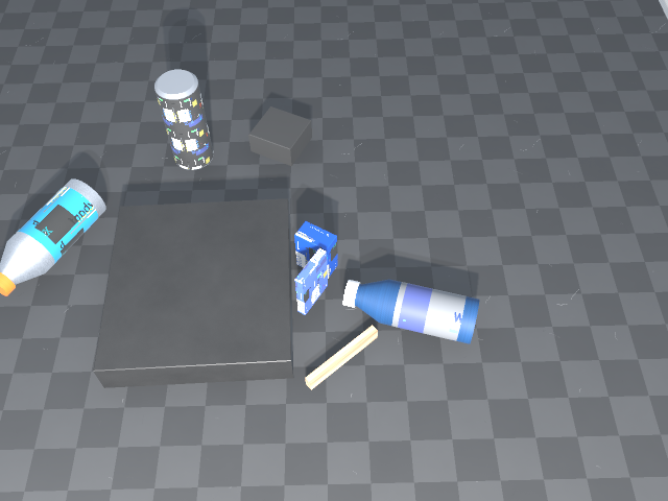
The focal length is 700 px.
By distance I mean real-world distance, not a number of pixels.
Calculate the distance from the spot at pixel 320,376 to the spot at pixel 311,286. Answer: 10 centimeters
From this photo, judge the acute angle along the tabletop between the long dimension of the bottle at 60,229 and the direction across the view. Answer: 61 degrees
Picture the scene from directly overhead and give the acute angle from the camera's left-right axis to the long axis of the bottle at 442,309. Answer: 15 degrees
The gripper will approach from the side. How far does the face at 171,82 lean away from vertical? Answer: 90 degrees
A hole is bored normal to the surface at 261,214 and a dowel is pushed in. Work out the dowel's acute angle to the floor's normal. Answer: 0 degrees
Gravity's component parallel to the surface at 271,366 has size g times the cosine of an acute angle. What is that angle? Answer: 1 degree
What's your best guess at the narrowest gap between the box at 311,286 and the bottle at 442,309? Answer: 3 centimeters
